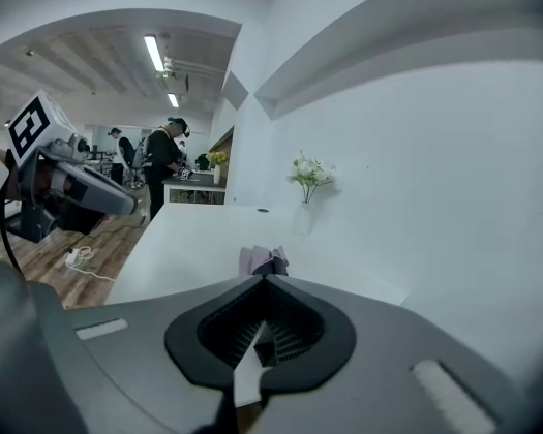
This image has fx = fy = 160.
Q1. How far does the spot at (124, 236) lie from the point of view of this shot (feet)?
A1. 4.9

Q2. depth from camera for the spot at (141, 230)
(in feet)
A2. 5.6

Q3. distance the spot at (148, 78) and the spot at (124, 236)
(in feet)
A3. 14.2

Q4. Can you tell how far the spot at (148, 78) is from the camera (feet)?
A4. 8.2

Q5. Could you check which is nearer to the camera, the spot at (195, 281) or the spot at (363, 119)?
A5. spot at (195, 281)

Q6. Looking at this photo, is the spot at (251, 138) or the spot at (210, 95) farther from where the picture was taken?
A6. spot at (210, 95)

